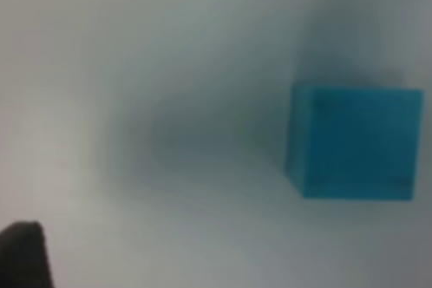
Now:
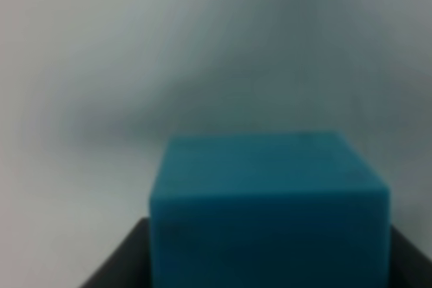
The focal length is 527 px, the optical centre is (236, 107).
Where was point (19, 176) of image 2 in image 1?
out of view
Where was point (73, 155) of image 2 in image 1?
out of view
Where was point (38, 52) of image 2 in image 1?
out of view
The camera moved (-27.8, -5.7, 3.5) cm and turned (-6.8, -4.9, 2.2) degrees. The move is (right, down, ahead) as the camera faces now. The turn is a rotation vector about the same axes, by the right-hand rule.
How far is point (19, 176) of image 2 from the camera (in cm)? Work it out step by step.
Same point in image 1: out of view, so can't triangulate
Depth by eye ≈ 17.8 cm
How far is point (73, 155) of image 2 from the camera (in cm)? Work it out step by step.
Same point in image 1: out of view, so can't triangulate
Depth by eye ≈ 17.8 cm
